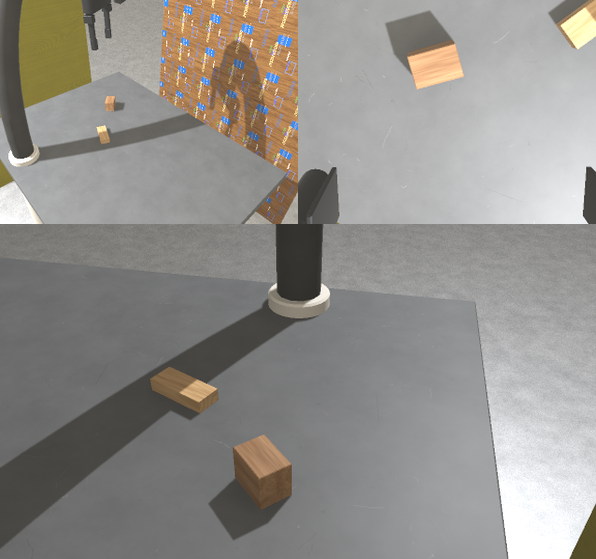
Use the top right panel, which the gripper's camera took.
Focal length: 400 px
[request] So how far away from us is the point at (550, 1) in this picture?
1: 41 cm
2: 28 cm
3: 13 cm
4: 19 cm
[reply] 1
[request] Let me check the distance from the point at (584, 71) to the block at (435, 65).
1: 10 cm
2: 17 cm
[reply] 2
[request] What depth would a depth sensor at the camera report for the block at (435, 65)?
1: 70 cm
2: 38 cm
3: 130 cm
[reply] 2
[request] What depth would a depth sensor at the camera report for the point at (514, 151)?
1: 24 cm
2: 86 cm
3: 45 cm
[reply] 3
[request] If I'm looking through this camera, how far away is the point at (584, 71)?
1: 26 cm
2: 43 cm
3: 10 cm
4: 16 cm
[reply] 2
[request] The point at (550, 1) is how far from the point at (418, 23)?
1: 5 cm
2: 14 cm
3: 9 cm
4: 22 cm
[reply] 2
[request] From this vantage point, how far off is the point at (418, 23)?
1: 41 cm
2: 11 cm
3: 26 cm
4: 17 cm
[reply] 1
